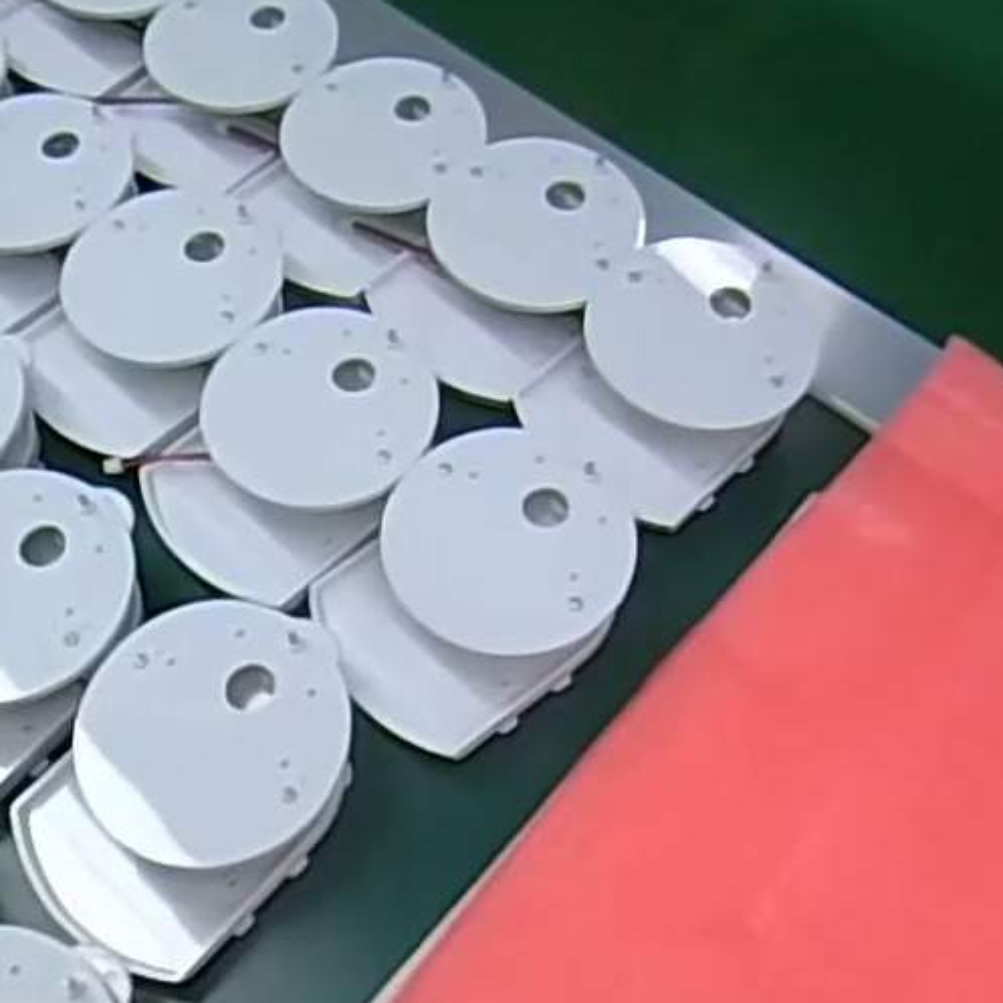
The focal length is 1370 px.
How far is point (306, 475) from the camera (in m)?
0.362
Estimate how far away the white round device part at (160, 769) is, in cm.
32.5
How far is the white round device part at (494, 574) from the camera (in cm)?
35.1
